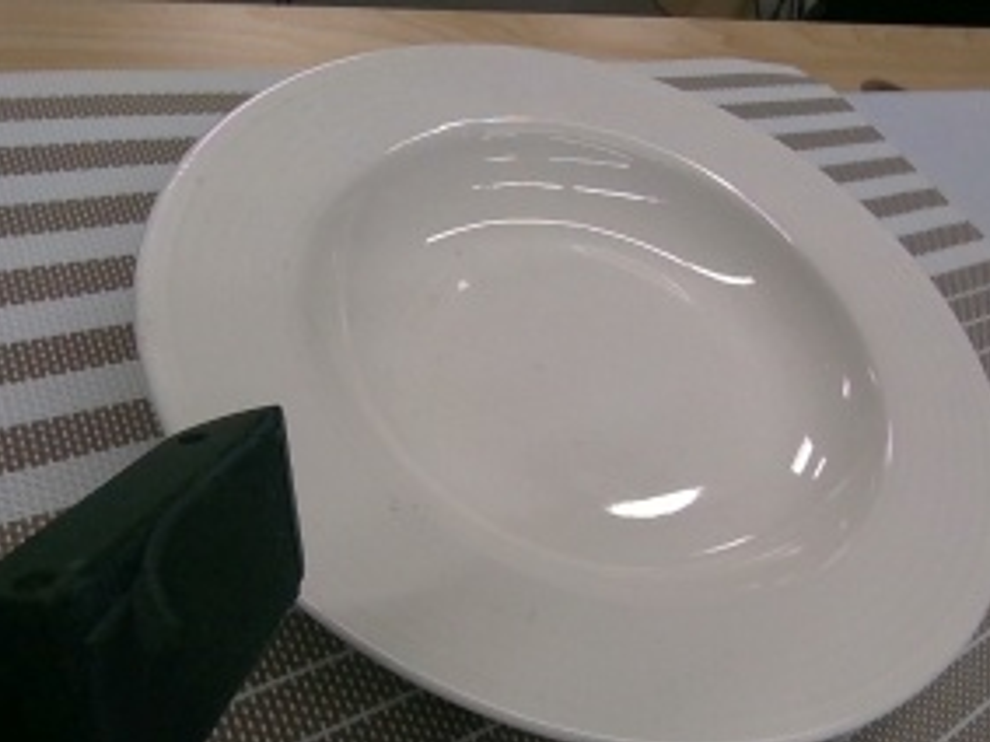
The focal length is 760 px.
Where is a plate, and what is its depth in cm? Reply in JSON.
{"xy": [599, 341], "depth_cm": 21.6}
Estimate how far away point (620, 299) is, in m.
0.228
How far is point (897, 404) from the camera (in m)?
0.208
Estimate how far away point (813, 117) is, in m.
0.353
